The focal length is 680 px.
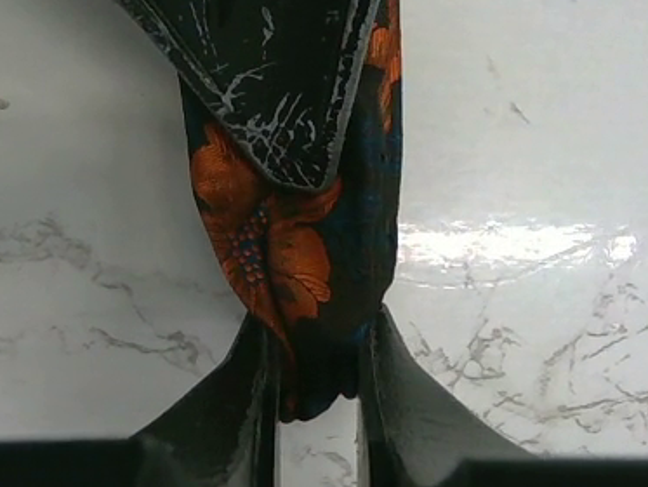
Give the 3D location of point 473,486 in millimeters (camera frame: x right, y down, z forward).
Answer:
(8, 14, 38)

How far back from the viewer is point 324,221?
11.8 centimetres

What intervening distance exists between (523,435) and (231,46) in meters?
0.120

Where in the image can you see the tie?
(280,240)

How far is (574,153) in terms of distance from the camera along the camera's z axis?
15.0cm

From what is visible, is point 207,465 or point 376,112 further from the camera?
point 376,112

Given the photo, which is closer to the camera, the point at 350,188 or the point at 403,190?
the point at 350,188

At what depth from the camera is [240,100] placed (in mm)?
107

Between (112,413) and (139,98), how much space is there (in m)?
0.074

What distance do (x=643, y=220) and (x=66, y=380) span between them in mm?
138

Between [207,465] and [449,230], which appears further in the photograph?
[449,230]

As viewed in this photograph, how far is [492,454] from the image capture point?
0.237 ft

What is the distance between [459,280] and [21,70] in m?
0.105

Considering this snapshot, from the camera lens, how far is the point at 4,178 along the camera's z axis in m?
0.147

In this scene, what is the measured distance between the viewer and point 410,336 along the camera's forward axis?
6.30 inches

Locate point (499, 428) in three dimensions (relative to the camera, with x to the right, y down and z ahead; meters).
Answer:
(0.043, 0.045, 0.167)

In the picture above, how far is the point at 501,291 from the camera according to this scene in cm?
15.8

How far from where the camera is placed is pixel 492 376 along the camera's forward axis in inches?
6.43
